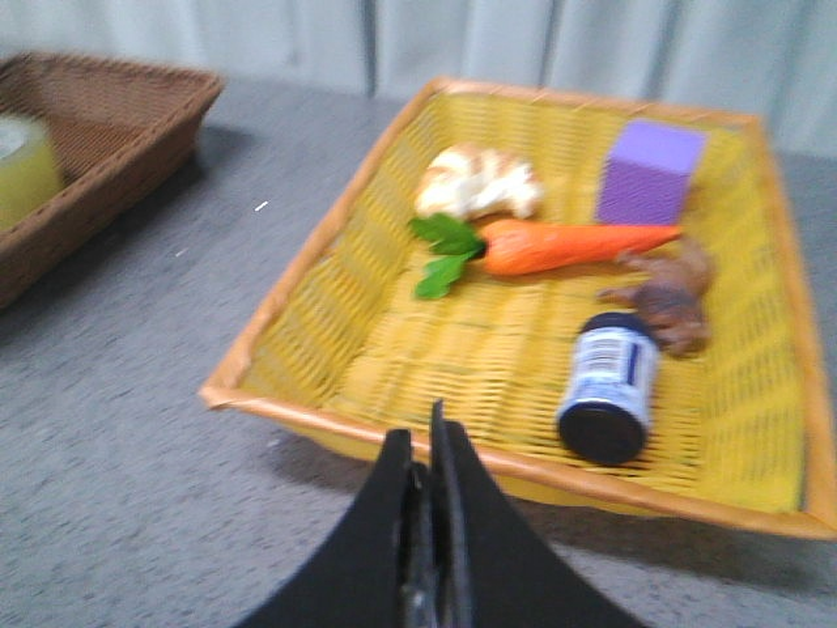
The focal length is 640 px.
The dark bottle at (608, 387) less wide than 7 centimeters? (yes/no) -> Yes
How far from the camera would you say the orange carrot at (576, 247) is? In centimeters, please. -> It's roughly 45.5 centimeters from the lens.
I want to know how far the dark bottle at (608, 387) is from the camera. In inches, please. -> I'd estimate 12.9 inches.
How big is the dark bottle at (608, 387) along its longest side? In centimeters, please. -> Roughly 8.7 centimeters.
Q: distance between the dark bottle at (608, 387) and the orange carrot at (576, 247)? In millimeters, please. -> Estimated: 151 millimeters.
